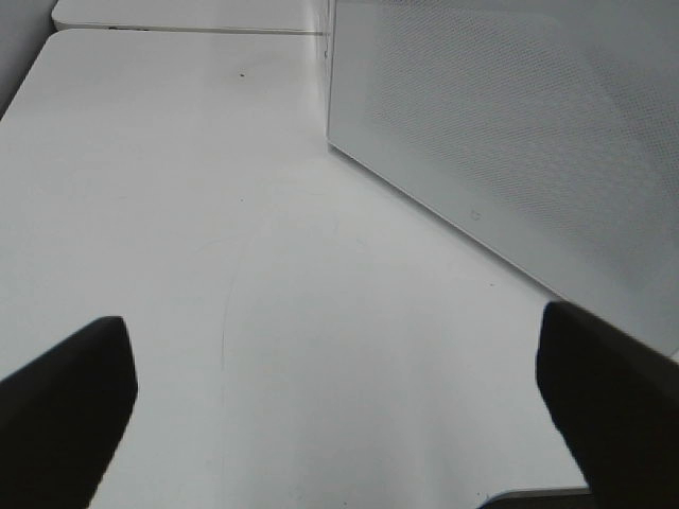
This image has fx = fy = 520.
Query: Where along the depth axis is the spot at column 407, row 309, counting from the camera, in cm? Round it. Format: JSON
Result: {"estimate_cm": 42}
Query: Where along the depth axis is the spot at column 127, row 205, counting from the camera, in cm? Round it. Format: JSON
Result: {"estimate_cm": 48}
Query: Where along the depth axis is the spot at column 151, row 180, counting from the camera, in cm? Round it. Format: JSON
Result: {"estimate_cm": 50}
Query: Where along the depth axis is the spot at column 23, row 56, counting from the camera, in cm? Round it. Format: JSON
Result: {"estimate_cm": 63}
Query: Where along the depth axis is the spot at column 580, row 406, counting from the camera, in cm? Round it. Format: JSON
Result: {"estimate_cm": 11}
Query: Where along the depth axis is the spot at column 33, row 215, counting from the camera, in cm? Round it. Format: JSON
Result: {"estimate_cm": 47}
